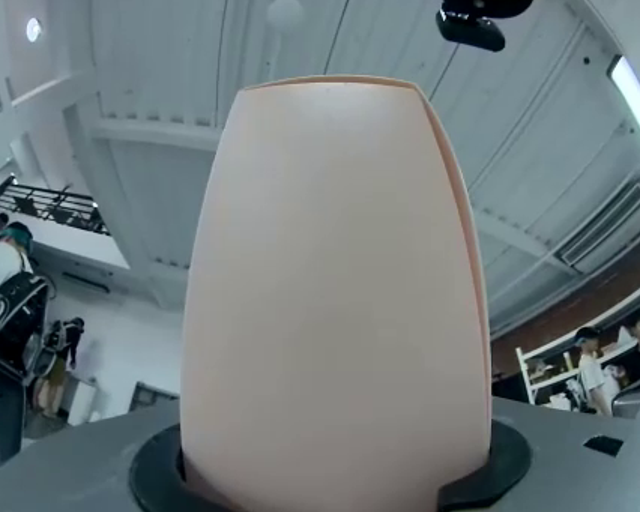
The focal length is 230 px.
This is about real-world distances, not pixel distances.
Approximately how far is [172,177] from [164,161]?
17.8 cm

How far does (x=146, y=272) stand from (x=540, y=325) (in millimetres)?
6005

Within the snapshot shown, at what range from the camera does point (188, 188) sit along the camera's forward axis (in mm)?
2020

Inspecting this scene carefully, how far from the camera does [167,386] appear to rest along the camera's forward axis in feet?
9.433

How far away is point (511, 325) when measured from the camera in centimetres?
308.3

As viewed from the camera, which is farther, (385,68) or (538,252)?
(538,252)

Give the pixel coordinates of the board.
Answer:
[332,311]

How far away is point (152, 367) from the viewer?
2960mm

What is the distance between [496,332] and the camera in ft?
10.988

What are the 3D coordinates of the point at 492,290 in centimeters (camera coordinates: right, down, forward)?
(254.3, 48.0, 283.6)

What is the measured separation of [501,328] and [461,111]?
12.426 feet

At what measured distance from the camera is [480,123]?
4.475ft

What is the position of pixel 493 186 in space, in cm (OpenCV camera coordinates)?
(155.3, -65.3, 171.4)

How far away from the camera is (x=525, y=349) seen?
2701 mm

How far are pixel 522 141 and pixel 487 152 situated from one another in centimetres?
32.9

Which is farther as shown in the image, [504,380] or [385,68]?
[504,380]

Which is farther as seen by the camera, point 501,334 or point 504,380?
point 501,334

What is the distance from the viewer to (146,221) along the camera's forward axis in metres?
2.354
